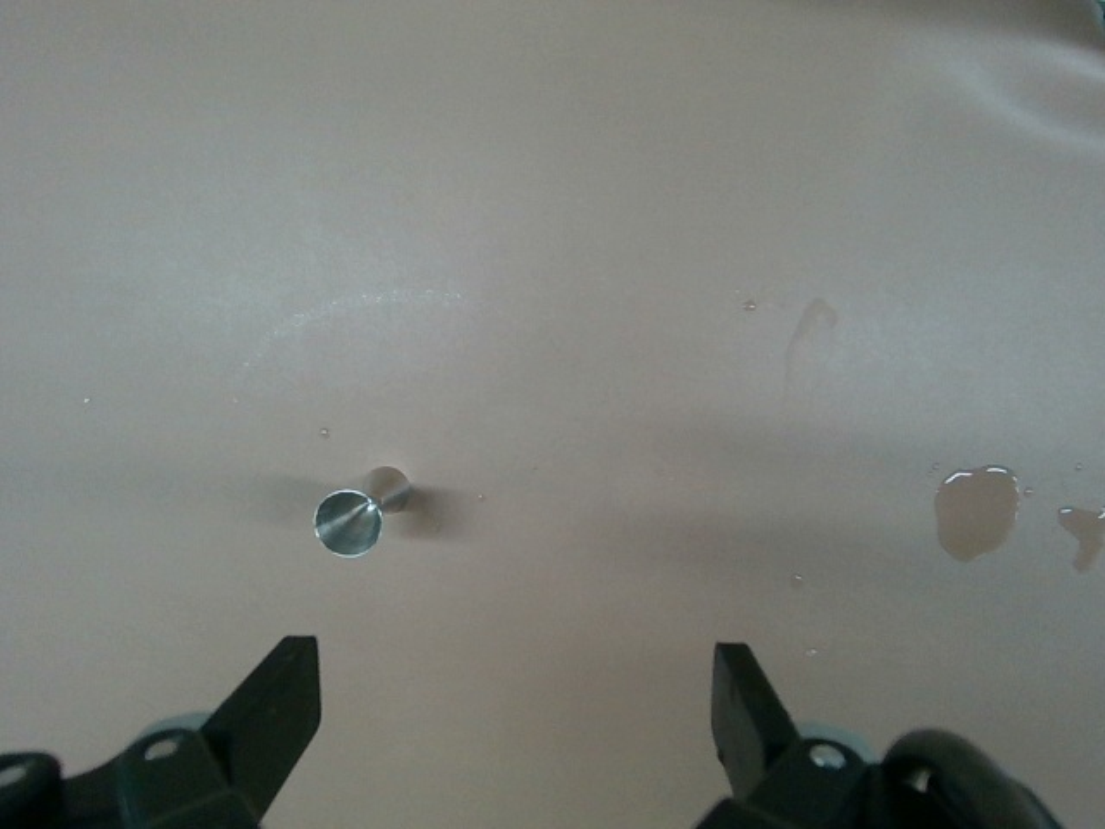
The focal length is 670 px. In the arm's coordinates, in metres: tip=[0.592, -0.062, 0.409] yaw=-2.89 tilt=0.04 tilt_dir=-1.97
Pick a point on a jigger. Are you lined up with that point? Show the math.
Jigger: pixel (356, 513)
Spot straight below the gripper: (535, 465)
Offset right in the image ≈ -0.126 m
Offset up in the image ≈ -0.018 m
Image right, in the arm's axes = (cos(yaw), sin(yaw)) = (cos(-2.89), sin(-2.89)) = (-0.969, -0.249)
Image up, in the arm's axes = (-sin(yaw), cos(yaw)) = (0.249, -0.969)
Move = offset right * image right + offset up * image up = -0.126 * (-0.969, -0.249) + (-0.018) * (0.249, -0.969) = (0.118, 0.049) m
New position = tip + move = (0.592, -0.062) + (0.118, 0.049) = (0.710, -0.013) m
Distance to move = sqrt(0.118^2 + 0.049^2) = 0.128 m
Lined up (within 0.02 m)? 0.128 >= 0.02, so no
